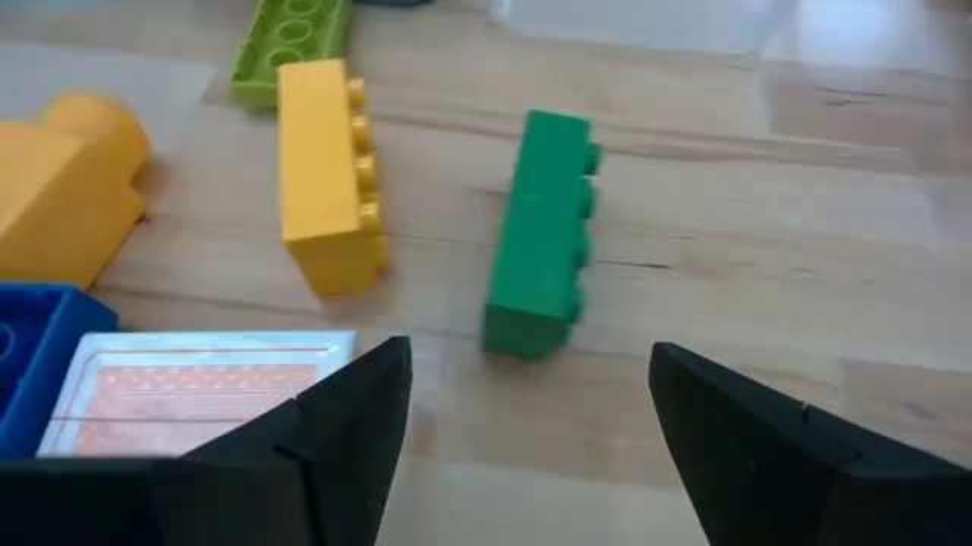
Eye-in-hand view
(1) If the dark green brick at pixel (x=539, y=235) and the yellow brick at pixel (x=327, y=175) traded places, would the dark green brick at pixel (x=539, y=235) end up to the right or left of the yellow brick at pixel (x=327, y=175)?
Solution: Left.
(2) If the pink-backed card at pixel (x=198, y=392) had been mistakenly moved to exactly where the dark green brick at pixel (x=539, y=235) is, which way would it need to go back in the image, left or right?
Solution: Left.
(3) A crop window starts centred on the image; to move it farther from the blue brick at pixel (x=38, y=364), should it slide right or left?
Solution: Right.
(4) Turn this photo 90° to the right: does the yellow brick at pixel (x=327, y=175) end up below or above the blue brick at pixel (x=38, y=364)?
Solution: Below.
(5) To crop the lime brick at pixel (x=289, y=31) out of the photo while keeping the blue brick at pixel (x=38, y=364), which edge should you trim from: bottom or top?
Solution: Top.
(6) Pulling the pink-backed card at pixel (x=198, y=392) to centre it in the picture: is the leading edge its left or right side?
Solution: Right.
